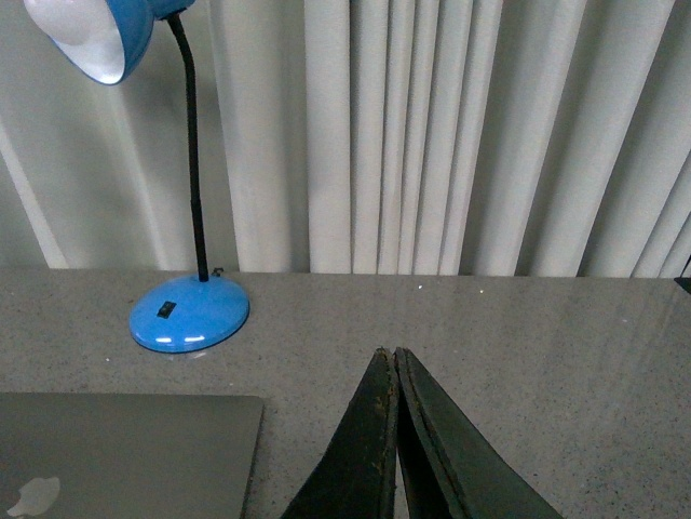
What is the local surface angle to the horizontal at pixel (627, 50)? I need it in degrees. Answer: 85
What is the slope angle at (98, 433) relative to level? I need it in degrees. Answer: 1
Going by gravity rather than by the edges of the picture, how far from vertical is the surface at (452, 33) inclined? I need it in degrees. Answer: 5
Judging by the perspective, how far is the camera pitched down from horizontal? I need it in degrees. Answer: 30
